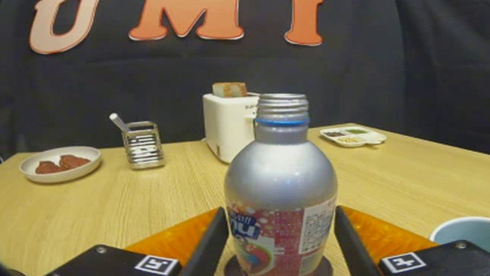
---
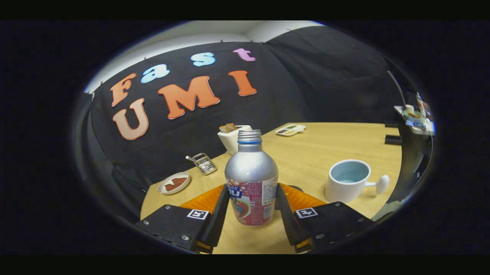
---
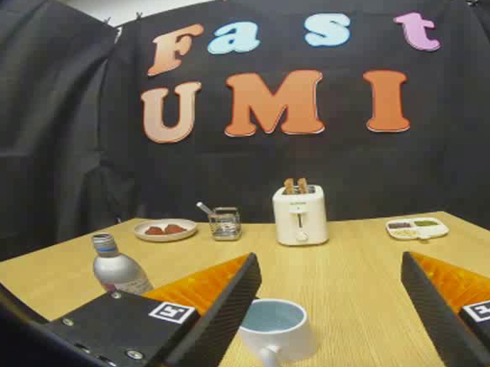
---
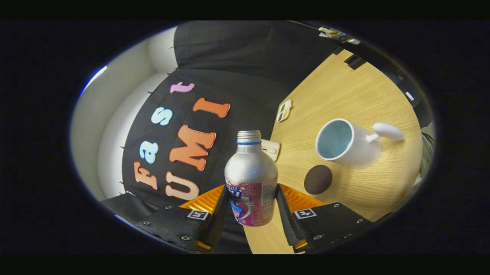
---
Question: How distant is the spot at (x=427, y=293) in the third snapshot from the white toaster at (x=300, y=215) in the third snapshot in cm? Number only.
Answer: 54.1

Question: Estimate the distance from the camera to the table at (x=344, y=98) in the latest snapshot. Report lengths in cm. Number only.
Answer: 18.5

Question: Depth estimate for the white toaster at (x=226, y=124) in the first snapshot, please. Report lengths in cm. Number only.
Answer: 46.7

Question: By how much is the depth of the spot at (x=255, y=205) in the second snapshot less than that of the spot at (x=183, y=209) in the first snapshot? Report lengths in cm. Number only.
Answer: 18.0

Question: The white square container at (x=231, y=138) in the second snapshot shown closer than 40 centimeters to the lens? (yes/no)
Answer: No

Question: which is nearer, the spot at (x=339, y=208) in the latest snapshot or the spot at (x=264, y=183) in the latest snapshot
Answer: spot at (x=339, y=208) in the latest snapshot

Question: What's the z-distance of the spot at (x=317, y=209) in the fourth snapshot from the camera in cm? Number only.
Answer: 6.9

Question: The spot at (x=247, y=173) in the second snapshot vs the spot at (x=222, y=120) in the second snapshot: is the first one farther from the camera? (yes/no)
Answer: No

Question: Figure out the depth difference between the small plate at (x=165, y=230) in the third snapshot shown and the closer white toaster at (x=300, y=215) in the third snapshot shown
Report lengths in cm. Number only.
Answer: 23.0

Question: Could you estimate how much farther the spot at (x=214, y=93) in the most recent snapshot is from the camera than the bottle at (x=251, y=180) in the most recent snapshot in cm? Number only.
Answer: 69.5

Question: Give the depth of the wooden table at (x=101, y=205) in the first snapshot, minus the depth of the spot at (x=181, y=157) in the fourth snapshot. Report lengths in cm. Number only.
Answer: -46.8

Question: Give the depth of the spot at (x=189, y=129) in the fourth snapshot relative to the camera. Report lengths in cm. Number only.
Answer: 77.6

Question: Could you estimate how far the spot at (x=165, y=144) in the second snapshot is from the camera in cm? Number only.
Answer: 63.7

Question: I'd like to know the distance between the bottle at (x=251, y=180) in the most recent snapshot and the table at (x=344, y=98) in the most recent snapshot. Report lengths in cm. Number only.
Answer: 25.3

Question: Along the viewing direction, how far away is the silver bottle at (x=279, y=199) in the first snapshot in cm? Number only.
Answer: 11.7

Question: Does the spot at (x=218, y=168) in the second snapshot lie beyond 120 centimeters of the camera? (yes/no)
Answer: No

